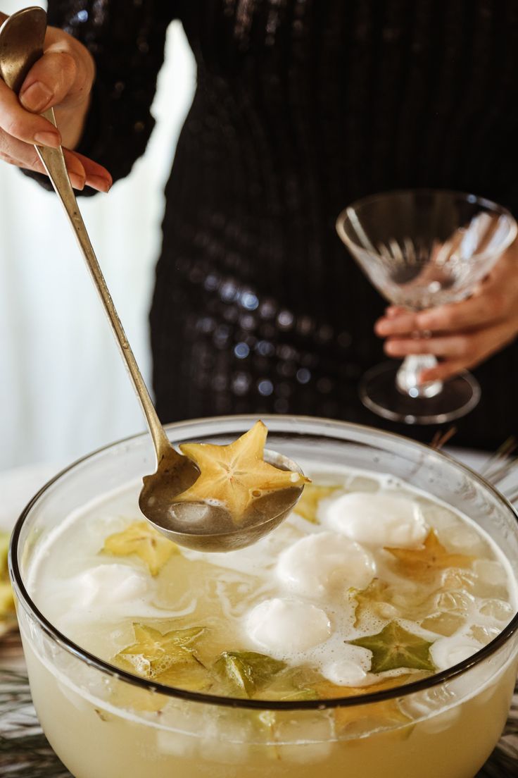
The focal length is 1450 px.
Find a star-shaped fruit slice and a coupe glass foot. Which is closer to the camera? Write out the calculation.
Star-shaped fruit slice: at (235, 473), depth ≈ 63.3 cm
Coupe glass foot: at (417, 406), depth ≈ 92.6 cm
Comparison: 63.3 < 92.6
Answer: star-shaped fruit slice
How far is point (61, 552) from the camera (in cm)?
65.0
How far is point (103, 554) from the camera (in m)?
0.647
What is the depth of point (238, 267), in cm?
96.2
